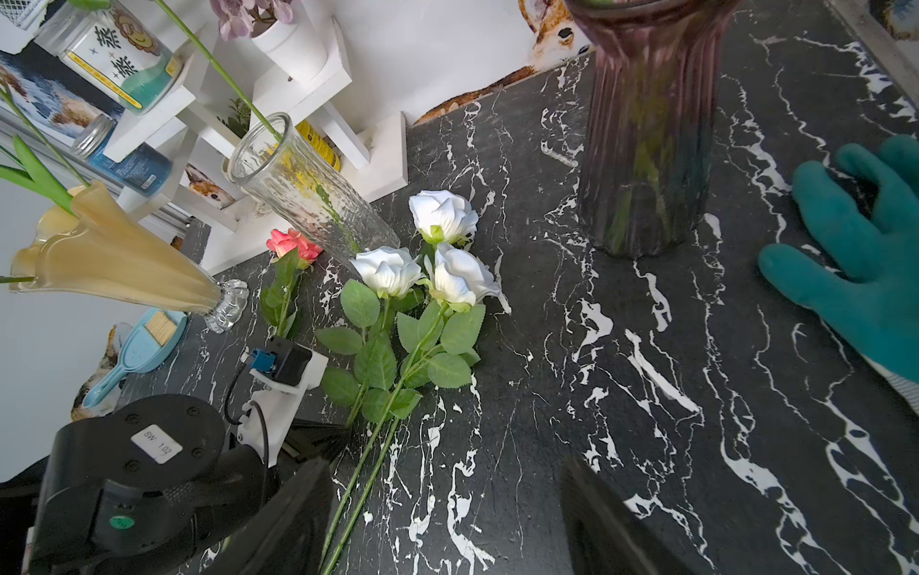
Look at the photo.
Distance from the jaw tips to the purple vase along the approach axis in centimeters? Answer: 18.5 cm
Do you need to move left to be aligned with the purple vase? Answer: No
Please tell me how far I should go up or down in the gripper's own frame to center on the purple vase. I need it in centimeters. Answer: 4.2 cm up
